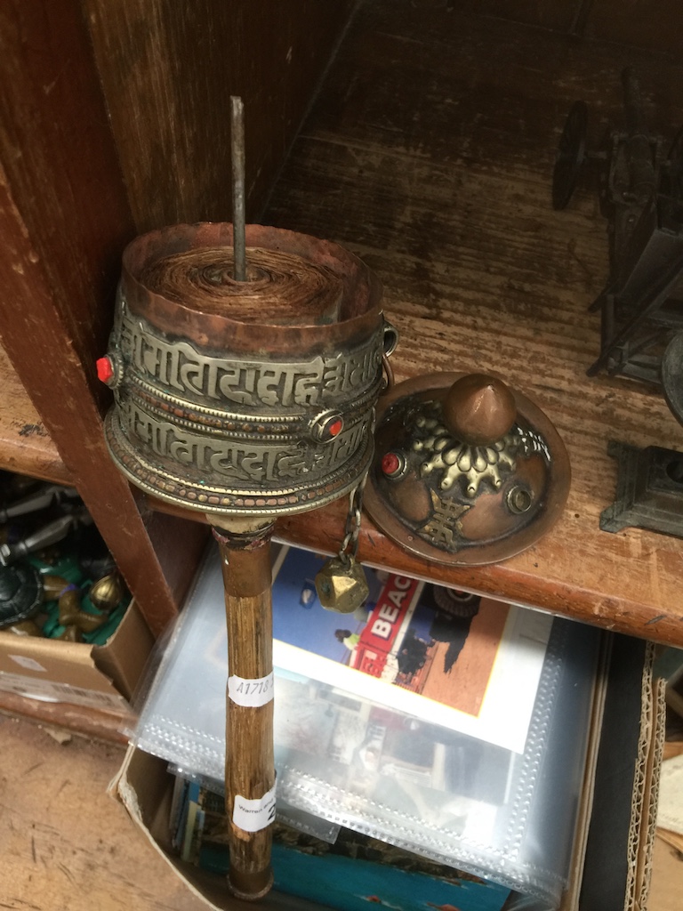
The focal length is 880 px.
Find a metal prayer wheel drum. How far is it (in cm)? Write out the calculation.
Pixel: (243, 371)
Endpoints: (221, 223), (265, 513)
Size in pixels = √((265 − 221)² + (513 − 223)²) = 293 px
True size ≈ 8.3 cm
Distance from the camera = focal length × true size / size in pixels = 880 × 8.3 / 293 = 24.9 cm
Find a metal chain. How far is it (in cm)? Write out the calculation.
Pixel: (354, 514)
Endpoints: (345, 563), (374, 410)
Size in pixels = √((374 − 345)² + (563 − 410)²) = 156 px
True size ≈ 5.6 cm
Distance from the camera = focal length × true size / size in pixels = 880 × 5.6 / 156 = 31.6 cm
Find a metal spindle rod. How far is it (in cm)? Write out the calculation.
Pixel: (237, 188)
Endpoints: (236, 97), (239, 280)
Size in pixels = √((239 − 236)² + (280 − 97)²) = 183 px
True size ≈ 4.9 cm
Distance from the camera = focal length × true size / size in pixels = 880 × 4.9 / 183 = 23.6 cm
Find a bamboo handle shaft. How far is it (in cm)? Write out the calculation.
Pixel: (249, 712)
Endpoints: (243, 536), (252, 898)
Size in pixels = √((252 − 243)² + (898 − 536)²) = 362 px
True size ≈ 14.1 cm
Distance from the camera = focal length × true size / size in pixels = 880 × 14.1 / 362 = 34.3 cm
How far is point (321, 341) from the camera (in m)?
0.237
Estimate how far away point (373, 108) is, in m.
0.529
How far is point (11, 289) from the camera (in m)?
0.245
